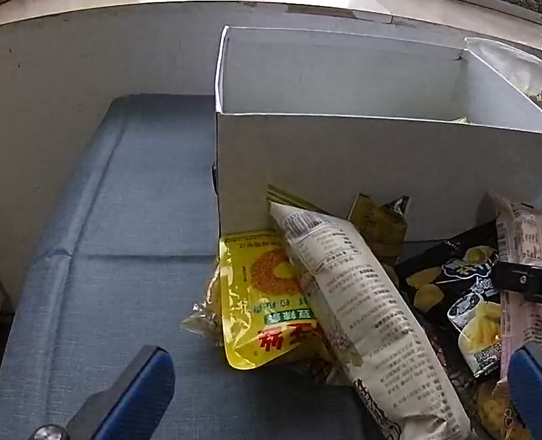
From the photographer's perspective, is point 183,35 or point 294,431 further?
point 183,35

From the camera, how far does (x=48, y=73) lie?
1.624 feet

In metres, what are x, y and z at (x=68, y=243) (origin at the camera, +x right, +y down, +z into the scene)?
(-0.176, 0.019, 0.319)

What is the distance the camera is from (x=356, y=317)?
0.202 meters

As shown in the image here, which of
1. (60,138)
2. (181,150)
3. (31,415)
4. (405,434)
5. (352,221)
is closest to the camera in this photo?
(405,434)

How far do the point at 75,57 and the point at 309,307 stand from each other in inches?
18.80

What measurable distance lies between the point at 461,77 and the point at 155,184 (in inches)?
14.66

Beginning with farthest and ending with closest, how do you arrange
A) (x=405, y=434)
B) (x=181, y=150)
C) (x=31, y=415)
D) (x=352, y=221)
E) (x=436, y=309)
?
(x=181, y=150) > (x=352, y=221) > (x=436, y=309) > (x=31, y=415) > (x=405, y=434)

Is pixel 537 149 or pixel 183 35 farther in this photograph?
pixel 183 35

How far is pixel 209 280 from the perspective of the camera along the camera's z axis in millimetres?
300

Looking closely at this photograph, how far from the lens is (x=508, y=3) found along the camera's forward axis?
0.709 metres

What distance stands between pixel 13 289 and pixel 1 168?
0.341 meters

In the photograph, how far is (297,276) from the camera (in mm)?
238

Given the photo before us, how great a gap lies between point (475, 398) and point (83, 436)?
0.765 ft

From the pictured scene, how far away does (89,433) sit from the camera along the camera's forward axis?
73mm

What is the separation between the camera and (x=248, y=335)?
226mm

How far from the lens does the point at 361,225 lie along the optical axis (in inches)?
11.44

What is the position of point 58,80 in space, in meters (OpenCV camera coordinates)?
(-0.314, -0.198, 0.504)

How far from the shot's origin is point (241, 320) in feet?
0.771

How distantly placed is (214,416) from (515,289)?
202 millimetres

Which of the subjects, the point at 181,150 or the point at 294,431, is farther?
the point at 181,150

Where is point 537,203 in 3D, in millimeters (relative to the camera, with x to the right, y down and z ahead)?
(303, -21, 392)

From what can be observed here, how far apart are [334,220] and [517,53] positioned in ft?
1.243
